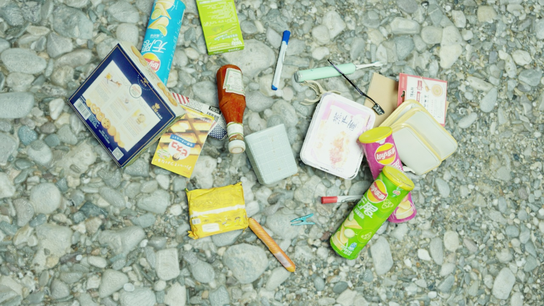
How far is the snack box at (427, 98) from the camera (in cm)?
93.1
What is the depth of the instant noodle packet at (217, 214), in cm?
83.2
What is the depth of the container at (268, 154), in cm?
84.5
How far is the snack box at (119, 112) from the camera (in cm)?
78.1
